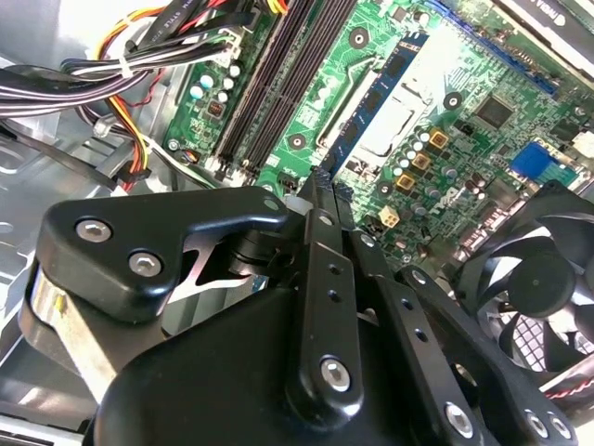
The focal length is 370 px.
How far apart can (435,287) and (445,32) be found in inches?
6.74

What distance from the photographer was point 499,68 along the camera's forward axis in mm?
228

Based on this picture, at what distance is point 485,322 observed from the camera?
221 mm

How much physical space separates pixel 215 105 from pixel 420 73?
130 millimetres

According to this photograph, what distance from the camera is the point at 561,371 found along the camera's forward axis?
16.6cm

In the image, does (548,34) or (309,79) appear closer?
(548,34)

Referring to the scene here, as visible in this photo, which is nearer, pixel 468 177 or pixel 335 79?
pixel 335 79

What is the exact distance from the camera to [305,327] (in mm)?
70

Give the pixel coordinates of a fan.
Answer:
(539, 289)

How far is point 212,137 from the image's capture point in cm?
25.1

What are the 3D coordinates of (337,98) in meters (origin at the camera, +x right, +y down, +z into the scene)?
(0.027, -0.078, 0.237)

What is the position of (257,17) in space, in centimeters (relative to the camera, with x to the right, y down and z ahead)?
(-2.0, -11.0, 19.7)

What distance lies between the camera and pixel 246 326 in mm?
73

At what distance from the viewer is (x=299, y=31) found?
0.696 ft

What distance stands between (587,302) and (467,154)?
0.122 m

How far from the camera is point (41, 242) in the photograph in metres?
0.071

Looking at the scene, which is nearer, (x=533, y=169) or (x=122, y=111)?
(x=122, y=111)

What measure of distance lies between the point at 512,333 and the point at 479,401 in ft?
0.468
